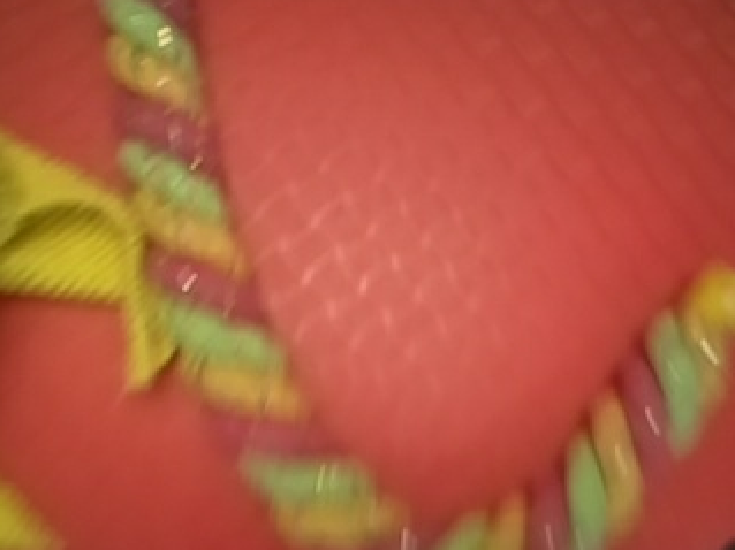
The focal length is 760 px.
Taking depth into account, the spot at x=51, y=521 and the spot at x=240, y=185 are 7.7 centimetres apart.
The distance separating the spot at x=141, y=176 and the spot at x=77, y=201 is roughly 1.2 centimetres.
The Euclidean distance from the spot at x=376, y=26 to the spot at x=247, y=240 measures 5.3 centimetres.
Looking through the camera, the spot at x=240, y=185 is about 16.1 centimetres away.
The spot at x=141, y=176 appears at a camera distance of 14.7 centimetres.
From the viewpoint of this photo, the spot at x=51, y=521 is 14.7 centimetres away.
